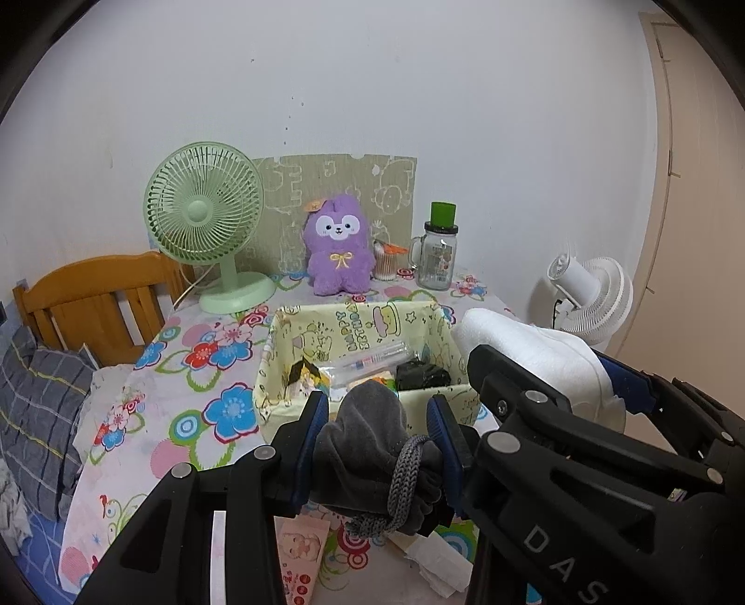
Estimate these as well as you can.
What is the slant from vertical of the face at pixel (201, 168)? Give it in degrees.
9
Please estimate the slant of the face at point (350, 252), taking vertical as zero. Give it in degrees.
32
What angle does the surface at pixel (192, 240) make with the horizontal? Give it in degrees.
74
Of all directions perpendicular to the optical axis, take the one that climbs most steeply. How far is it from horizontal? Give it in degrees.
62
